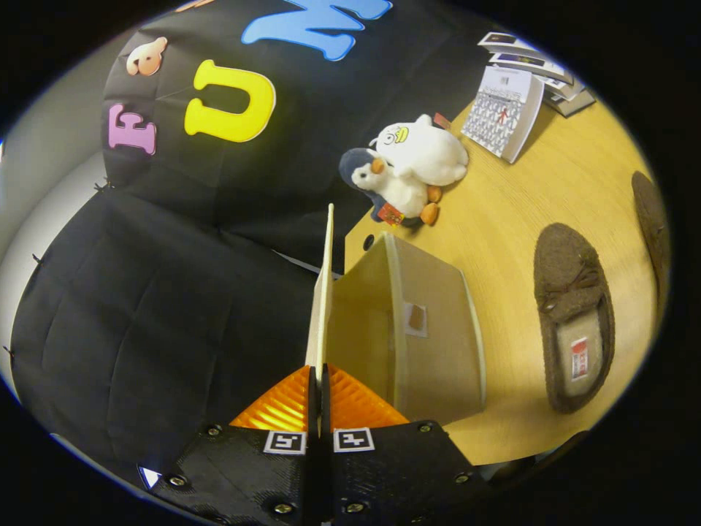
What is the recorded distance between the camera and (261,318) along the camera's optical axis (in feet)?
2.85

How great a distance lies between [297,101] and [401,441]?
0.74 meters

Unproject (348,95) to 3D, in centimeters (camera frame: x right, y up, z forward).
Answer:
(1.6, 50.5, 48.1)

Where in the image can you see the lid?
(324, 292)

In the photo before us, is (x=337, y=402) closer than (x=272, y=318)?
Yes

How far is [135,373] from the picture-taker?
45.8 cm

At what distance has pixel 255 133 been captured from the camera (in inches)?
23.11

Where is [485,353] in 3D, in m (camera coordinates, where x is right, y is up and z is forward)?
(0.208, -0.150, 0.293)

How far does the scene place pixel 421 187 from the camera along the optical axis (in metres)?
0.47

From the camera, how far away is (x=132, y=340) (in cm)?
51.5

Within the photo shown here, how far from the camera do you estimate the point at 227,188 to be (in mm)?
778

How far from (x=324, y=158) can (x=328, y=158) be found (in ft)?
0.04

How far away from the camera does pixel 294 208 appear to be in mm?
868

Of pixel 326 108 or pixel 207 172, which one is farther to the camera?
pixel 207 172

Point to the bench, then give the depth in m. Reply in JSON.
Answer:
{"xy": [502, 219], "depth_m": 0.337}

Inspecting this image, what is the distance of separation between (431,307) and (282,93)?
67.6 cm

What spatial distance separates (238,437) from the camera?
5.3 centimetres

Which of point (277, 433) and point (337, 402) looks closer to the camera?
point (277, 433)

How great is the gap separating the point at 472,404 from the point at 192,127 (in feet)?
3.35

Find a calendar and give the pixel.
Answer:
(502,109)

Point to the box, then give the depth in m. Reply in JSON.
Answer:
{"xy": [428, 329], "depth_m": 0.237}
